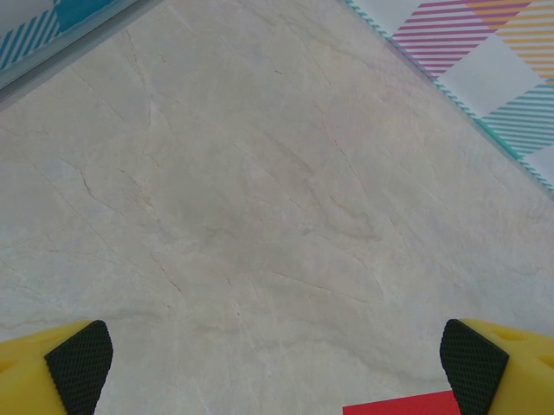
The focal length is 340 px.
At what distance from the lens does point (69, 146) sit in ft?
0.89

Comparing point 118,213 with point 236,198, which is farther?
point 236,198

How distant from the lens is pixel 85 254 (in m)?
0.25

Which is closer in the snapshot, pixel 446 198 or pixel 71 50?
pixel 71 50

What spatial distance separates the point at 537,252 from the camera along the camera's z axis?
1.422ft

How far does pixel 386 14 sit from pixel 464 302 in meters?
0.37

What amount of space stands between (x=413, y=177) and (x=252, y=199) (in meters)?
0.20

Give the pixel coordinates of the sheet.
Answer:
(398, 405)

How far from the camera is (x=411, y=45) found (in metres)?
0.46

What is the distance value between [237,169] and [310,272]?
0.12 m

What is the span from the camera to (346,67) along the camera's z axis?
1.330 ft

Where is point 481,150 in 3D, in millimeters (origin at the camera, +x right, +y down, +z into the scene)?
(281, -79, 451)

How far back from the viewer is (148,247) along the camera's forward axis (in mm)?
271

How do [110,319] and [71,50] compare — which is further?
[71,50]

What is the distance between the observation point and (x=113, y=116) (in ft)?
0.95

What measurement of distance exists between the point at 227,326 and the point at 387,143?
269mm

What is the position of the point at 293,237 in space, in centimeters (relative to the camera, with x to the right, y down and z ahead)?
(2.0, 2.7, 31.8)

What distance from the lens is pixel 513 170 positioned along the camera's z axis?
0.46 m
